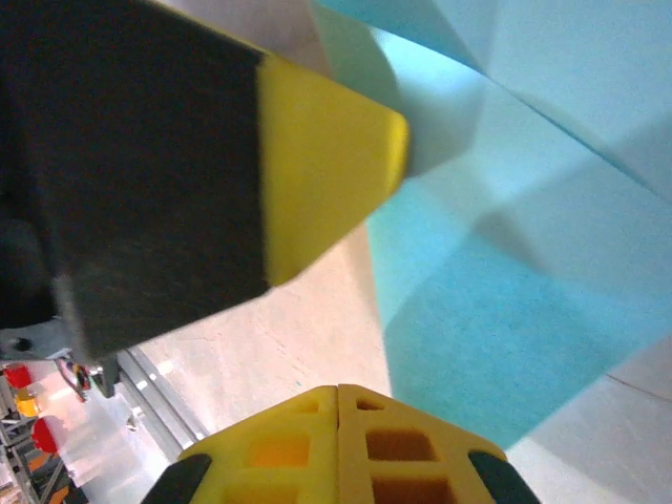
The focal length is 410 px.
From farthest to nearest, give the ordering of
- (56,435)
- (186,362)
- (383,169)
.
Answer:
(56,435) > (186,362) > (383,169)

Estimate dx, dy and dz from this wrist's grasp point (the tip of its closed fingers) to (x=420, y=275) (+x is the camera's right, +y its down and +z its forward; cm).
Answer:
(1.9, -3.0, 0.2)

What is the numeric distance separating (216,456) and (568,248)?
6.8 cm

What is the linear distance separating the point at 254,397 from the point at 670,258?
146 mm

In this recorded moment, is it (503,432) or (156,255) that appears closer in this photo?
(156,255)

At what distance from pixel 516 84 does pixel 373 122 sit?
0.025 m

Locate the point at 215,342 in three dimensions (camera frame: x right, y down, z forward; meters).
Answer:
(-0.050, 0.038, 0.177)

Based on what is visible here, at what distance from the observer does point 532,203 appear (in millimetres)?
74

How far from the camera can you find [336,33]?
0.296 feet

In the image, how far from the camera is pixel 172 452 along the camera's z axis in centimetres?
26.6

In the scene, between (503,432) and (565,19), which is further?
(503,432)

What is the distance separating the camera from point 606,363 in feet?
0.242

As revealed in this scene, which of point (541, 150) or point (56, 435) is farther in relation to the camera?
point (56, 435)

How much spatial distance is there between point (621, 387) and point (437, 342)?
0.036 meters

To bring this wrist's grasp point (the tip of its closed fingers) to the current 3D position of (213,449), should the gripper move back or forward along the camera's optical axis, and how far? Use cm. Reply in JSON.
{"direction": "back", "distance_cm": 2.8}

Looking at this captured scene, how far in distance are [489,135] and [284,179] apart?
40 millimetres

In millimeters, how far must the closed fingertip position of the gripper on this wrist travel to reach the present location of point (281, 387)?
64

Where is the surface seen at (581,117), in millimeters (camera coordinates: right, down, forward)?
(40, -22, 65)

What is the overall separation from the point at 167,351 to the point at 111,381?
117 mm

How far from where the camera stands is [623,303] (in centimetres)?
6.9

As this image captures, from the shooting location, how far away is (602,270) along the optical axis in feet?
0.228

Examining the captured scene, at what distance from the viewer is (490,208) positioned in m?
0.079

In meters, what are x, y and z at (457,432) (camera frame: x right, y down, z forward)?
(0.021, 0.030, 0.069)

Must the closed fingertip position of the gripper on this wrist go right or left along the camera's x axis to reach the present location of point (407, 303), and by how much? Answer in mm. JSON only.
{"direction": "right", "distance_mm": 17}

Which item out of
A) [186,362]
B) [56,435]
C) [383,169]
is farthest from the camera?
[56,435]

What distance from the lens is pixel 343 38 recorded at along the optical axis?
0.293 feet

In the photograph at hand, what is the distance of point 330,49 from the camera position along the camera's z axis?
0.093m
